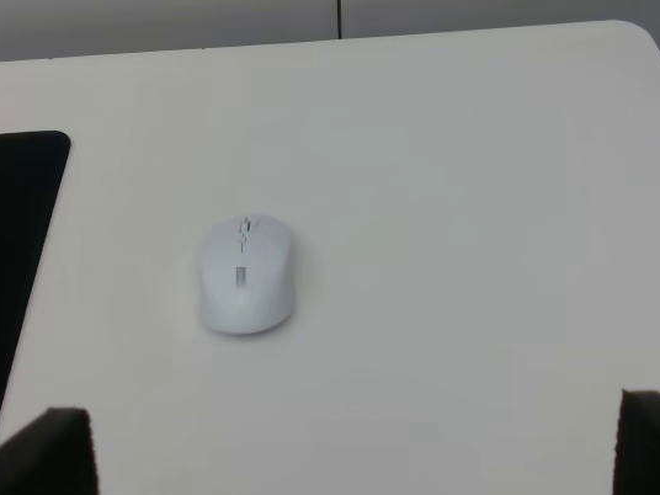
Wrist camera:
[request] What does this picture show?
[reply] It shows a white computer mouse on a white tabletop, with a flat black object at the left edge and dark gripper tips in the lower corners.
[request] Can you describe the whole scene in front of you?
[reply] I see a white computer mouse resting on a plain white table. A flat black object with a rounded corner lies at the left edge, and the dark tips of my gripper show at the bottom corners. Behind the table is a grey surface with a dark vertical line.
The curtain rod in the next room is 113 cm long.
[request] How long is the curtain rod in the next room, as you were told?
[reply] 113 cm
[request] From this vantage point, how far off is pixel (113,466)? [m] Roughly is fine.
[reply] 0.41
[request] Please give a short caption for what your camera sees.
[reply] White mouse on a white table
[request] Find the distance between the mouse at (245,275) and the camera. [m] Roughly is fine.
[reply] 0.47
